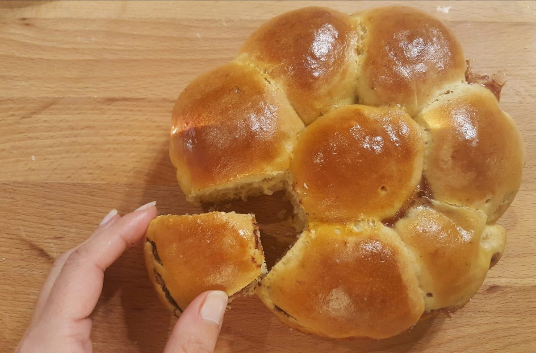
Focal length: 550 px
In this image, the depth of the brioche flower bread at (346,171) is roughly 35.1 cm.
In this image, the depth of the spot at pixel (27,198) is roughly 47.1 cm.
In this image, the depth of the spot at pixel (53,216) is roughly 46.6 cm.
In this image, the depth of the spot at pixel (255,152) is roughly 36.6 cm.
In this image, the depth of the spot at pixel (385,260) is roughly 34.9 cm.
A string stretched from the brioche flower bread at (346,171) to the spot at pixel (385,260) would measure 6.1 cm.
